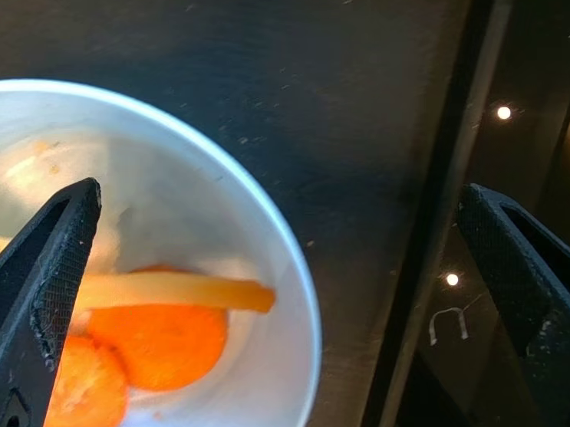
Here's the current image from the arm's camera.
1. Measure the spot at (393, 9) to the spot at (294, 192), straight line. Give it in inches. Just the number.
2.4
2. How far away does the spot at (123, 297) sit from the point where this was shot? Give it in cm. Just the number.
12.0
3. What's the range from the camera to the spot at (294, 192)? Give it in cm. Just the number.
15.9
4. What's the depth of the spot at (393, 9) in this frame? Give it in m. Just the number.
0.148
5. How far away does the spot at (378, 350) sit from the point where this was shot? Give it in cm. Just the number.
17.6
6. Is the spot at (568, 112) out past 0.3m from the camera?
No
